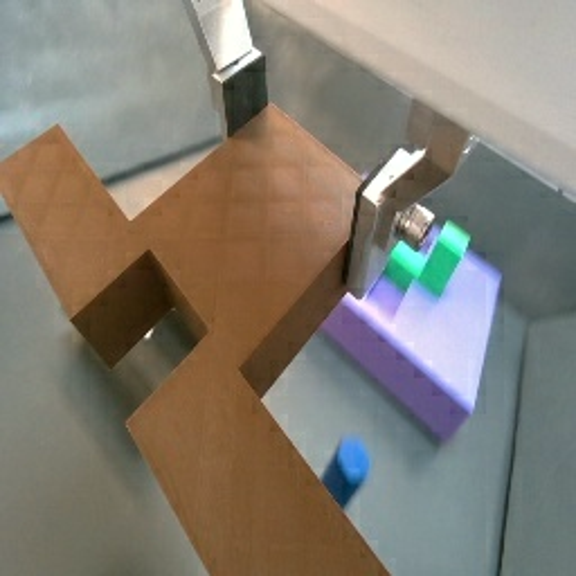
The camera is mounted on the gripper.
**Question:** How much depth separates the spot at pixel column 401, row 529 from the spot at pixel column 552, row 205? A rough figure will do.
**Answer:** approx. 0.20 metres

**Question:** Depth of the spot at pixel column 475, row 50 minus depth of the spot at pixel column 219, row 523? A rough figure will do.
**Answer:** approx. -0.03 metres

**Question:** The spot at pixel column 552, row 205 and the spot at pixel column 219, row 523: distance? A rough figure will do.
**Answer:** approx. 0.60 metres

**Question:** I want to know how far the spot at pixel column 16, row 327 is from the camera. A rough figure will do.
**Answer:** approx. 0.32 metres

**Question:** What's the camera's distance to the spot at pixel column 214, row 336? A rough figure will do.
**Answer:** approx. 0.11 metres

